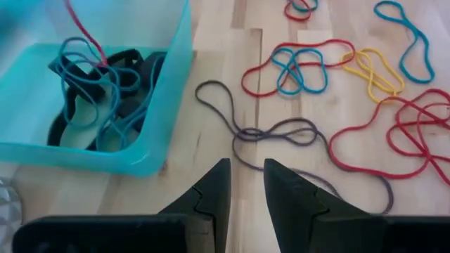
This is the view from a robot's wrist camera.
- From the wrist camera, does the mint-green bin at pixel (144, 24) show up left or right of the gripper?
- Left.
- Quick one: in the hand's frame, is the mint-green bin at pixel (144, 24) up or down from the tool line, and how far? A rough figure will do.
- Up: 8 centimetres.
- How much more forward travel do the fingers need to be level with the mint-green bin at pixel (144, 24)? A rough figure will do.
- Approx. 20 centimetres.
